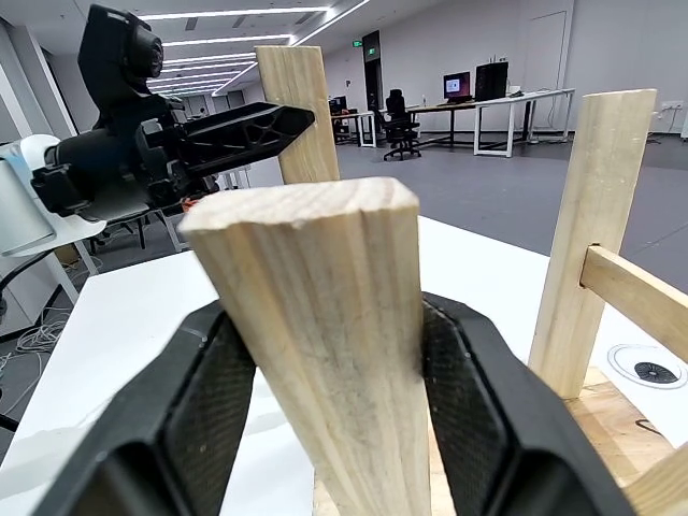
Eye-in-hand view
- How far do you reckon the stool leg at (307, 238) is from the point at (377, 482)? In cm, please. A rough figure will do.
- 8 cm.
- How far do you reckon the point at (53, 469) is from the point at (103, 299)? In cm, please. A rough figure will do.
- 37 cm.
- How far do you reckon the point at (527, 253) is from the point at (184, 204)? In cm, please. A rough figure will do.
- 51 cm.
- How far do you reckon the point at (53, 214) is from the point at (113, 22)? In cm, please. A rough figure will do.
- 11 cm.
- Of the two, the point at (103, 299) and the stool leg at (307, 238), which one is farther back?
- The point at (103, 299).
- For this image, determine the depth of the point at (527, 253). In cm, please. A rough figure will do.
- 52 cm.
